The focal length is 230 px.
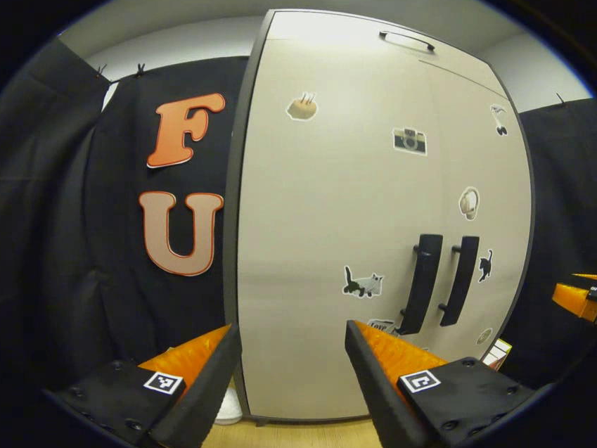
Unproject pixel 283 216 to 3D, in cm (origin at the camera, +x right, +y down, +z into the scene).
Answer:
(-1.6, -0.9, 24.0)

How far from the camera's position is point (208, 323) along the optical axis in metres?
0.698

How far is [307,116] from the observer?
9.31 inches

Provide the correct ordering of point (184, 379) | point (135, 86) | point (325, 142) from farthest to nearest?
point (135, 86)
point (325, 142)
point (184, 379)

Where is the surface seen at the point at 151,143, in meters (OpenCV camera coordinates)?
(-0.492, -0.308, 0.594)

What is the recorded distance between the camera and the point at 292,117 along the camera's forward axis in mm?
235

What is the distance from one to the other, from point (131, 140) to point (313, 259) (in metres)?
0.785

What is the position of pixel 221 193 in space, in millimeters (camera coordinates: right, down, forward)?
(-235, -108, 655)

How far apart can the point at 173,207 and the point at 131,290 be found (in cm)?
41.2

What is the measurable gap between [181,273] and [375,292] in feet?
2.102

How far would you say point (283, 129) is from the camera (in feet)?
0.770

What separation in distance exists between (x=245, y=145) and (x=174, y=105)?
2.038ft

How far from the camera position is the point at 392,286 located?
253mm

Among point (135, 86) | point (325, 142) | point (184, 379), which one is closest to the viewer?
point (184, 379)

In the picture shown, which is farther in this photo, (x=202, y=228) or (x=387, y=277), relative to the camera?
(x=202, y=228)

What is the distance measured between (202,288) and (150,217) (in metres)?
0.319

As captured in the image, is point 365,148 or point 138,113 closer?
point 365,148

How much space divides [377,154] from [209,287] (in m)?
0.679

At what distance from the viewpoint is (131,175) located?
59.5cm

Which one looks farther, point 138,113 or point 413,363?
point 138,113

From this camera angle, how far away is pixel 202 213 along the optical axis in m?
0.650

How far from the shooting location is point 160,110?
1.888 ft

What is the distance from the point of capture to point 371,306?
0.254 m
